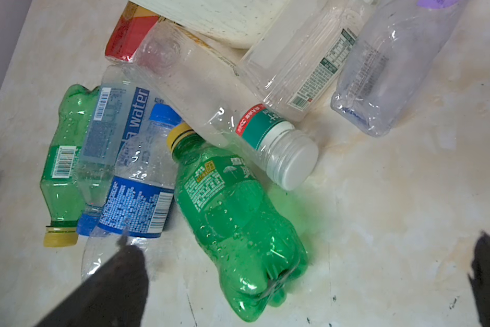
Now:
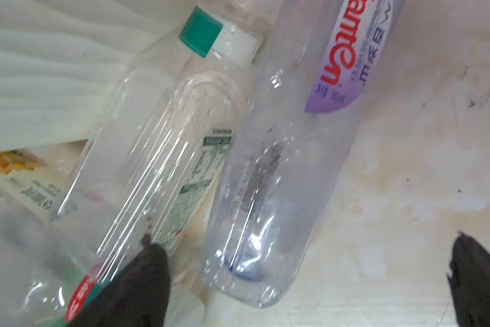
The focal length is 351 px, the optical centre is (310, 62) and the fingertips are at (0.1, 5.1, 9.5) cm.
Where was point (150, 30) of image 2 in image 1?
out of view
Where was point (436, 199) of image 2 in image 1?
out of view
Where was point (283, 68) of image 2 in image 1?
out of view
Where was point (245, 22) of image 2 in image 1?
out of view
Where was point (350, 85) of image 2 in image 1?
out of view
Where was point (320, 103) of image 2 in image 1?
[427, 1]
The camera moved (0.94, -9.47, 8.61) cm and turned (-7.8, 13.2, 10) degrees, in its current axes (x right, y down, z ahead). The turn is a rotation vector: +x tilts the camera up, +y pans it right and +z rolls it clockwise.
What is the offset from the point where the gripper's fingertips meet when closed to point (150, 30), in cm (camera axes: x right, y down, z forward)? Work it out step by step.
Match in image 1: out of view, so can't triangulate
Depth ≈ 19.4 cm
Right of the camera ≈ -8.9 cm
Down from the camera ≈ -1.6 cm
From the fingertips = (right, down, depth) - fingertips = (-8.9, -1.6, 19.4) - (0.1, 5.1, 9.5) = (-9.0, -6.7, 9.9) cm
Between the fingers? no
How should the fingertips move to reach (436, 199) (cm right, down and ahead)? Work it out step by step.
Match in image 1: out of view, so can't triangulate
Depth ≈ 17.8 cm
Right of the camera ≈ 6.4 cm
Down from the camera ≈ 6.5 cm
From the fingertips = (right, down, depth) - fingertips = (6.4, 6.5, 17.8) - (0.1, 5.1, 9.5) = (6.3, 1.4, 8.3) cm
Between the fingers? no
